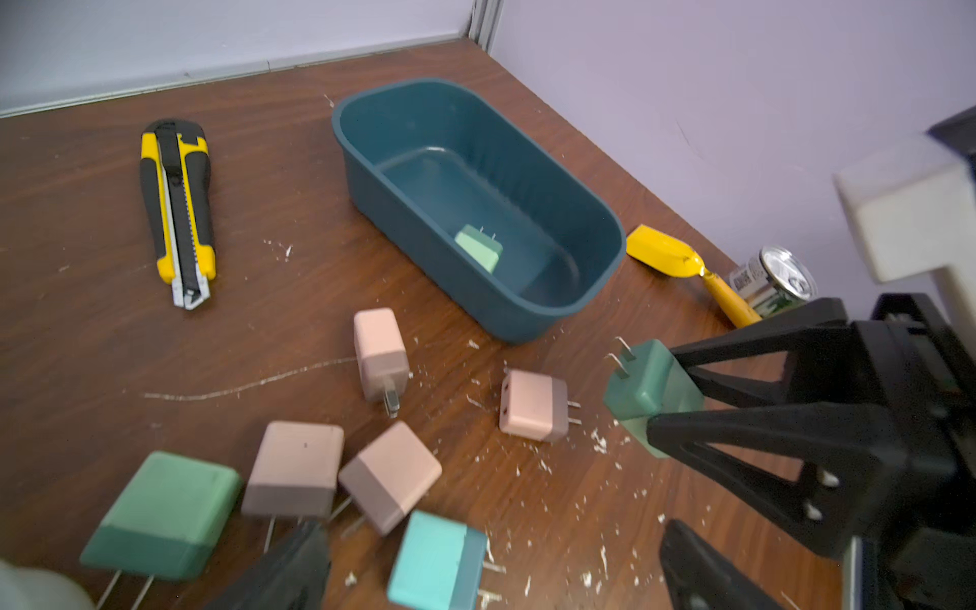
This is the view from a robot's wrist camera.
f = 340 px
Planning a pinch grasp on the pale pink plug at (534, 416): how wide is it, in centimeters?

About 4.9 centimeters.

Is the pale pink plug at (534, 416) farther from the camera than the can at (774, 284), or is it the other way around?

I think the can.

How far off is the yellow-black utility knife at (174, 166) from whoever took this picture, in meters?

Somewhere near 0.251 meters.

